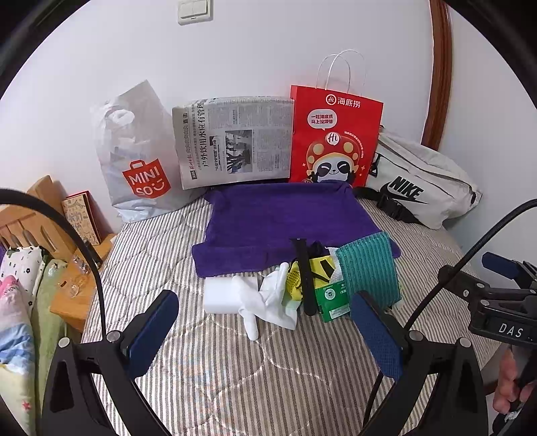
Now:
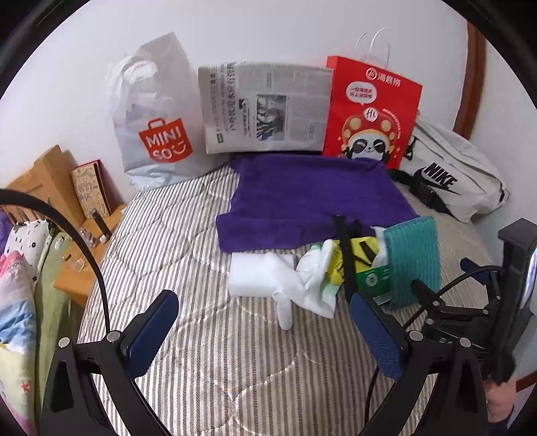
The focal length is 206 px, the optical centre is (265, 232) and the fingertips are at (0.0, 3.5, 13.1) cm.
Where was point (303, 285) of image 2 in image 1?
[264, 302]
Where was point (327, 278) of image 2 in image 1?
[287, 295]
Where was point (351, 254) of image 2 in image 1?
[311, 272]
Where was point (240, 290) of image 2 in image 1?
[212, 309]
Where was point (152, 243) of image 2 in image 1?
[140, 271]
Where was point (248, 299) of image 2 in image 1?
[221, 316]
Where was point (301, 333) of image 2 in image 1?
[267, 343]
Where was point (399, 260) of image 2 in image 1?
[352, 276]
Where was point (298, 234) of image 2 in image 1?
[264, 258]
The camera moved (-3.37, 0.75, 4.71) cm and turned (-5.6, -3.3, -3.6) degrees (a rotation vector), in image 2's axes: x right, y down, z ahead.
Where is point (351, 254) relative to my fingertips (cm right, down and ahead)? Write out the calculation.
In image 1: (311, 272)
Lens distortion: too large to triangulate
Estimated depth ~ 26.0 cm
Right of the camera ~ 11.7 cm
Down from the camera ~ 2.9 cm
From the fingertips = (right, down, depth) - fingertips = (11.7, 2.9, 26.0) - (0.0, 3.5, 13.1) = (11.7, -0.6, 12.9) cm
Between the fingers? no
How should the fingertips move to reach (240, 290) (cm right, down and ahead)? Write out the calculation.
In image 1: (212, 309)
Lens distortion: too large to triangulate
Estimated depth ~ 24.0 cm
Right of the camera ~ -3.0 cm
Down from the camera ~ 7.0 cm
From the fingertips = (right, down, depth) - fingertips = (-3.0, 7.0, 24.0) - (0.0, 3.5, 13.1) = (-3.0, 3.5, 10.9) cm
Between the fingers? no
